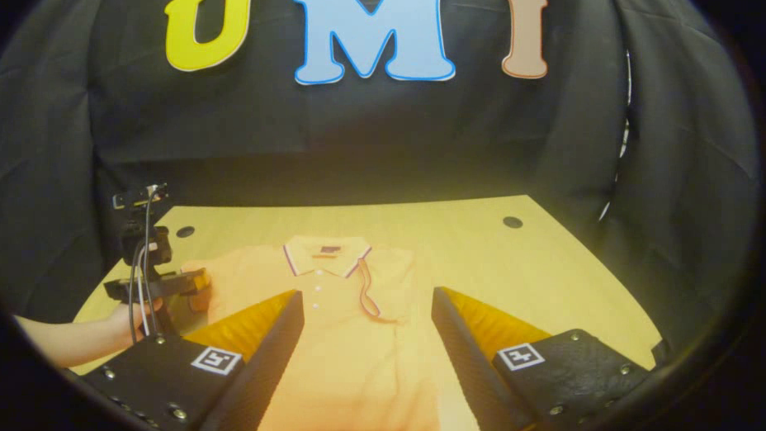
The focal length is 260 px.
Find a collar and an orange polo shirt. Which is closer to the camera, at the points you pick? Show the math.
Collar: at (329, 254), depth ≈ 50.3 cm
Orange polo shirt: at (355, 376), depth ≈ 25.2 cm
Depths: 25.2 < 50.3
Answer: orange polo shirt
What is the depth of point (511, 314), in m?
0.33
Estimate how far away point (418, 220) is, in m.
0.61
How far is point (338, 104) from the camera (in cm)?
55.5
